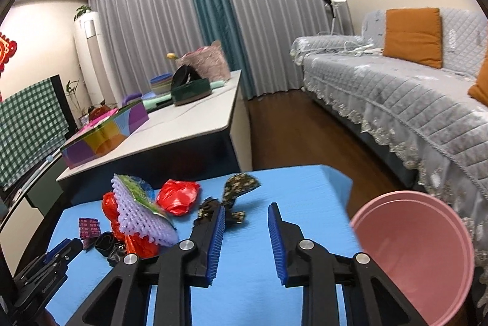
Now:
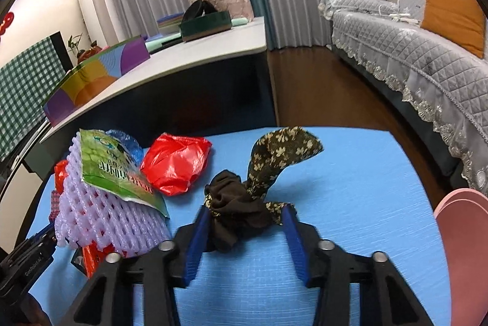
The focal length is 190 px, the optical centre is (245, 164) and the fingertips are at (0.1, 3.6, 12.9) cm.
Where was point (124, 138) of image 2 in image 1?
[141, 182]
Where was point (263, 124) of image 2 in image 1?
[231, 171]
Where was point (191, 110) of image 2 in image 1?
[186, 164]
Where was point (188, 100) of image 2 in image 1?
[184, 158]
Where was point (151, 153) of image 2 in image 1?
[163, 191]
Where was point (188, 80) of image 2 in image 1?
[183, 146]
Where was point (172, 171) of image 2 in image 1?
[177, 201]
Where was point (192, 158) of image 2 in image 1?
[188, 193]
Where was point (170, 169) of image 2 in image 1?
[176, 200]
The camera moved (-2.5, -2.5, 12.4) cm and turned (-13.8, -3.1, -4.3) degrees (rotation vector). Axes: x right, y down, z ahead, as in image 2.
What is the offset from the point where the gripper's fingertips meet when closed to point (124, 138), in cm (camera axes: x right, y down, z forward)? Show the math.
Match in image 1: (141, 182)
Lens distortion: large, but it mostly cancels out here
Without the rotation = (141, 182) rotated by (13.8, 3.1, 4.3) degrees = (154, 129)
Parallax in x = 154 − 124 = 30 px
Pixels from centre = 154 − 245 = -91 px
Depth = (focal length × move right − pixels from centre × move ahead) ÷ parallax = (190 × (-2.5) − (-91) × 12.4) ÷ 30 = (-475 − (-1128.4)) ÷ 30 = 653.4 ÷ 30 = 21.8 cm
Right of the camera ≈ -16.6 cm
Down from the camera ≈ -3.5 cm
From the fingertips = (right, down, depth) − fingertips = (-16.6, -3.5, 21.8) − (0.1, 3.6, 12.9) = (-16.7, -7.1, 8.9) cm
Between the fingers? no
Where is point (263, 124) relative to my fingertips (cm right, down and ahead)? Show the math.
Match in image 1: (231, 171)
Lens distortion: small
Without the rotation = (231, 171) rotated by (13.8, 3.1, 4.3) degrees = (242, 124)
Parallax in x = 242 − 263 = -21 px
Pixels from centre = 242 − 245 = -3 px
Depth = (focal length × move right − pixels from centre × move ahead) ÷ parallax = (190 × (-2.5) − (-3) × 12.4) ÷ (-21) = (-475 − (-37.2)) ÷ (-21) = -437.8 ÷ (-21) = 20.8 cm
Right of the camera = (x − centre x) × depth ÷ focal length = (263 − 245) × 20.8 ÷ 190 = 2.0 cm
Down from the camera = (y − centre y) × depth ÷ focal length = (124 − 164) × 20.8 ÷ 190 = -4.4 cm
From the fingertips = (right, down, depth) − fingertips = (2.0, -4.4, 20.8) − (0.1, 3.6, 12.9) = (1.9, -8.0, 7.9) cm
Between the fingers? no
